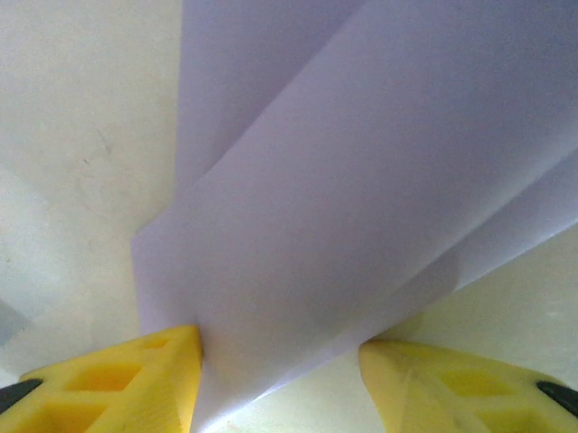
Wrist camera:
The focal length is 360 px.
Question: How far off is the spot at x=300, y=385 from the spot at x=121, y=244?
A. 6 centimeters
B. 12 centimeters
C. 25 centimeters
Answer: A

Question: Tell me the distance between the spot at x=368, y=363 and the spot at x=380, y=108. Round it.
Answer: 6 centimeters

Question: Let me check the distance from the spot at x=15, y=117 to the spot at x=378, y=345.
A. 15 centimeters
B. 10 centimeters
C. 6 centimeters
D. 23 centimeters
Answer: B

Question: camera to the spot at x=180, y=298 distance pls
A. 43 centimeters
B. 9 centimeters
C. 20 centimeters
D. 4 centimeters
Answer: B

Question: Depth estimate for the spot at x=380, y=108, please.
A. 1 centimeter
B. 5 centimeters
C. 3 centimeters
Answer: B

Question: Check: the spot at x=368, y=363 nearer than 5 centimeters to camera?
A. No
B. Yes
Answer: A

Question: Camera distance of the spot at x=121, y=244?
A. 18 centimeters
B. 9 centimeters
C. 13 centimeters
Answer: B

